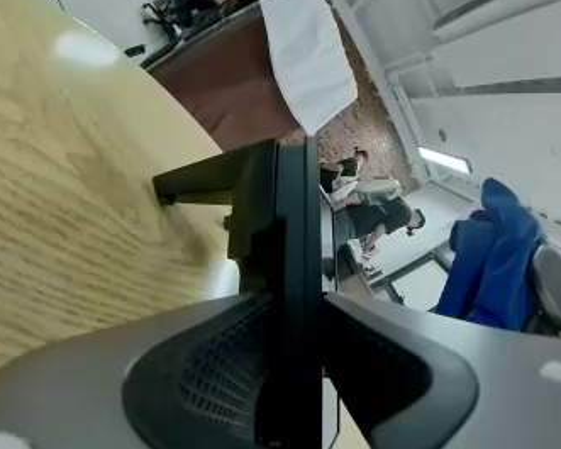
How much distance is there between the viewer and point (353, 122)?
4.017 meters

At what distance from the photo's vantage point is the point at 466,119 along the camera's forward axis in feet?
8.734

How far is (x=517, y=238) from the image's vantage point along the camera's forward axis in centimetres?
13.5

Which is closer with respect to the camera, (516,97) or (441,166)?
(516,97)

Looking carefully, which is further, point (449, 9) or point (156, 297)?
point (449, 9)

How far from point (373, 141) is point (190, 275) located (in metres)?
4.600

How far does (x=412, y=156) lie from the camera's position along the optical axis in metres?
4.269

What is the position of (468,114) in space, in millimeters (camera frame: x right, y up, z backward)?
(2403, 1311, -2563)

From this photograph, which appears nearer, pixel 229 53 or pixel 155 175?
pixel 155 175

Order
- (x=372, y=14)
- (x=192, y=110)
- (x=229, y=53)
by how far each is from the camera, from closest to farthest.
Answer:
(x=229, y=53), (x=192, y=110), (x=372, y=14)

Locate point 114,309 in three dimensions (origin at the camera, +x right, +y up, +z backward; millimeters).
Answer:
(-79, -43, -113)

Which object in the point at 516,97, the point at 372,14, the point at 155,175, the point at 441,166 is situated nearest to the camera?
the point at 155,175

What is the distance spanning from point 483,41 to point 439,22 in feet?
2.006

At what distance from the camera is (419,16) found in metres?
2.207

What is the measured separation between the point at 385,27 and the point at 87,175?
14.509ft

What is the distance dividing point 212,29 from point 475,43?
2237 mm

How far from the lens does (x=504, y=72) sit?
55.38 inches

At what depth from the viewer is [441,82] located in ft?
8.455

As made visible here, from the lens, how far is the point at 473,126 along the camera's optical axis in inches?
102.56

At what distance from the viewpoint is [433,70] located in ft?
8.375

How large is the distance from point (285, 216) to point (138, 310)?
9.2 centimetres

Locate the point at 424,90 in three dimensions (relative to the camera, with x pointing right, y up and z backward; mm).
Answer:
(2123, 1894, -3061)

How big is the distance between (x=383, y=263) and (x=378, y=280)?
259 millimetres
